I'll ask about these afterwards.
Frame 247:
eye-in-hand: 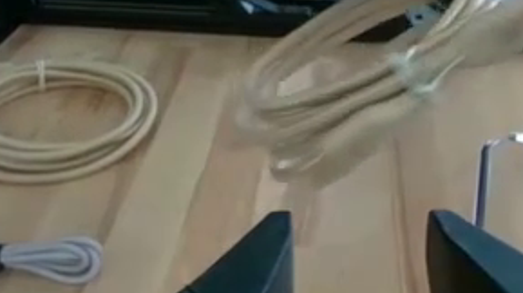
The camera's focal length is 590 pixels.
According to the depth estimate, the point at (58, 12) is 59.8 centimeters from the camera.
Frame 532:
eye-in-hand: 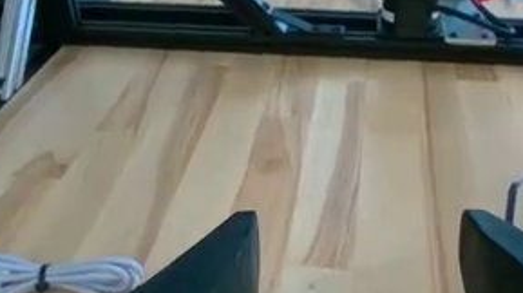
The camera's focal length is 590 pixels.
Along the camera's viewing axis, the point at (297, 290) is 34.5 centimeters out.
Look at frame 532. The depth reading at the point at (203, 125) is 48.9 centimeters.
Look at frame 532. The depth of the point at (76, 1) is 65.6 centimeters.
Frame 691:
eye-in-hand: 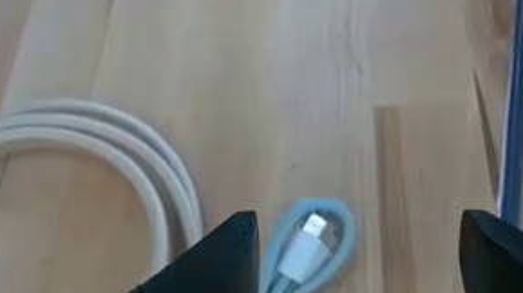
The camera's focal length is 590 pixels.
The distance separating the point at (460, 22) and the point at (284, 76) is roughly 8.2 centimeters.
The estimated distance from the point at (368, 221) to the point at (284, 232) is 3.4 centimeters.
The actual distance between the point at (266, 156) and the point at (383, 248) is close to 6.1 centimeters.
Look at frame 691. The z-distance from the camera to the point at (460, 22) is 25.4 centimeters.
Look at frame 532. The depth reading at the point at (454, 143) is 45.3 centimeters.
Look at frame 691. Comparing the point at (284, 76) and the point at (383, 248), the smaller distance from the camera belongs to the point at (383, 248).
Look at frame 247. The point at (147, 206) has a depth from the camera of 39.0 centimeters.
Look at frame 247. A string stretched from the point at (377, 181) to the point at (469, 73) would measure 18.0 centimeters.
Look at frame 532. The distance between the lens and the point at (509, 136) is 45.5 centimeters.
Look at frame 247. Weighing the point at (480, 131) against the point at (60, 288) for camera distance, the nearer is the point at (60, 288).
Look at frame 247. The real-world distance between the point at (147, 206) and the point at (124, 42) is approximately 23.3 centimeters.
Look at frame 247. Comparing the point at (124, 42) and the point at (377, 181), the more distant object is the point at (124, 42).
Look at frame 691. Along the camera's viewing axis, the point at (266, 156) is 24.2 centimeters out.
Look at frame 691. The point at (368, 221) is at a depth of 21.7 centimeters.
